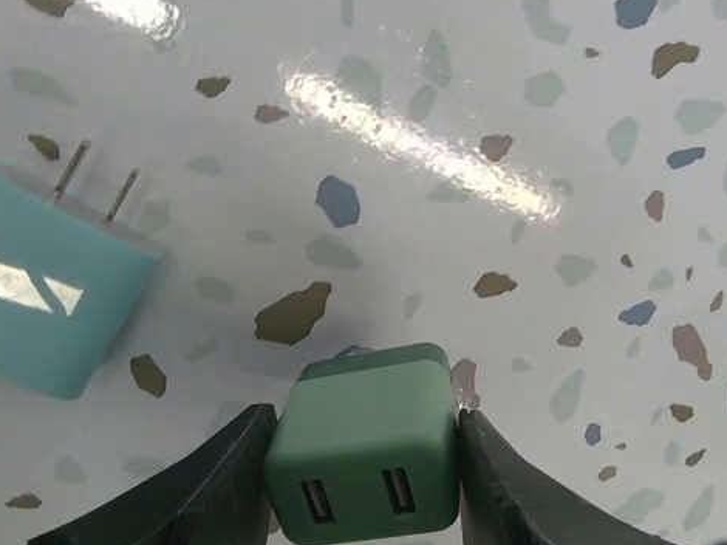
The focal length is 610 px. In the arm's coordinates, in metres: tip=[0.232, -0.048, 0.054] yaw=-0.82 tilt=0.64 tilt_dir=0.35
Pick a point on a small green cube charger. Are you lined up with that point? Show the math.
Small green cube charger: pixel (362, 431)
Spot straight below the gripper: (364, 418)
Offset right in the image ~ -0.006 m
Offset up in the image ~ 0.008 m (as if seen from straight overhead; perspective puts the point's pixel below the landing spot)
Image right, in the arm's axes = (cos(yaw), sin(yaw)) = (cos(-0.82), sin(-0.82)) = (0.682, -0.731)
Image up, in the arm's axes = (-sin(yaw), cos(yaw)) = (0.731, 0.682)
Move = offset right * image right + offset up * image up = -0.006 * (0.682, -0.731) + 0.008 * (0.731, 0.682) = (0.002, 0.010) m
New position = tip + move = (0.232, -0.048) + (0.002, 0.010) = (0.234, -0.038) m
Distance to move = sqrt(0.002**2 + 0.010**2) = 0.010 m
Lined up (within 0.02 m)? 0.010 < 0.02, so yes
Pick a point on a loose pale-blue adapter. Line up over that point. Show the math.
Loose pale-blue adapter: pixel (25, 276)
Spot straight below the gripper: (364, 418)
Offset right in the image ~ -0.075 m
Offset up in the image ~ 0.036 m
Image right, in the arm's axes = (cos(yaw), sin(yaw)) = (cos(-0.82), sin(-0.82)) = (0.682, -0.731)
Image up, in the arm's axes = (-sin(yaw), cos(yaw)) = (0.731, 0.682)
Move = offset right * image right + offset up * image up = -0.075 * (0.682, -0.731) + 0.036 * (0.731, 0.682) = (-0.025, 0.079) m
New position = tip + move = (0.232, -0.048) + (-0.025, 0.079) = (0.207, 0.031) m
Distance to move = sqrt((-0.025)**2 + 0.079**2) = 0.083 m
Already lined up (within 0.02 m)? 0.083 >= 0.02, so no
